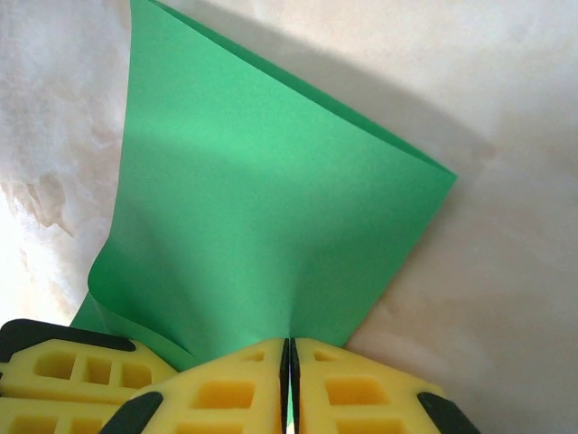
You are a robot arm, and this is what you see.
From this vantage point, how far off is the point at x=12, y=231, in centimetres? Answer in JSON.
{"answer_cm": 20.1}
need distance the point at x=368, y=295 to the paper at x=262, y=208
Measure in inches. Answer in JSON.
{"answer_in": 1.3}
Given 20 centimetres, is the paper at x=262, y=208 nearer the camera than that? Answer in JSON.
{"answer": true}
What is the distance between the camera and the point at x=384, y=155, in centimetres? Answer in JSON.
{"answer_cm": 6.8}
